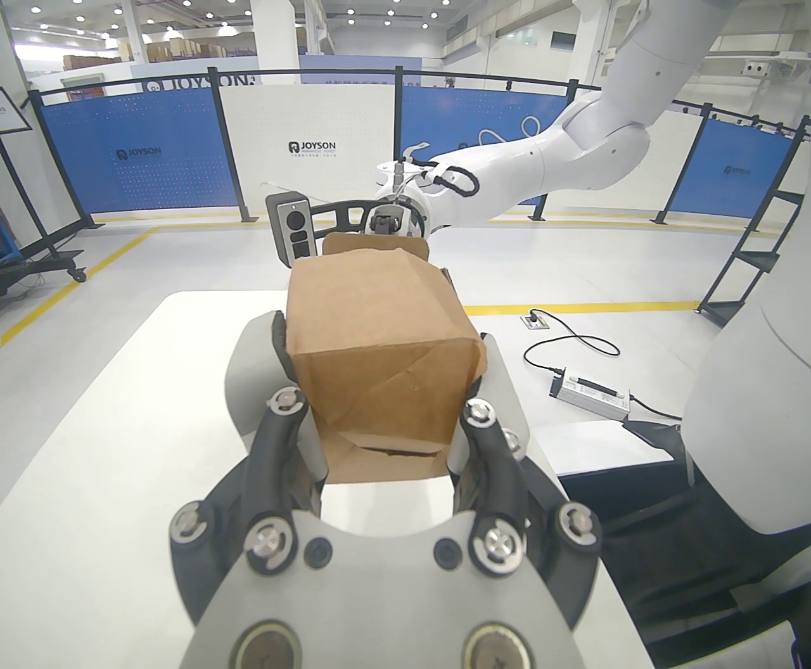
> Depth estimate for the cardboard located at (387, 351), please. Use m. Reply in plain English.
The depth of the cardboard located at (387, 351) is 0.098 m.
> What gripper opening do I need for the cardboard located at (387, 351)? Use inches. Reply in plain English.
For the cardboard located at (387, 351), the width is 2.5 in.
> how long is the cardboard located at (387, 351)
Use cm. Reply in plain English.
In the real world, the longest dimension of the cardboard located at (387, 351) is about 9.8 cm.
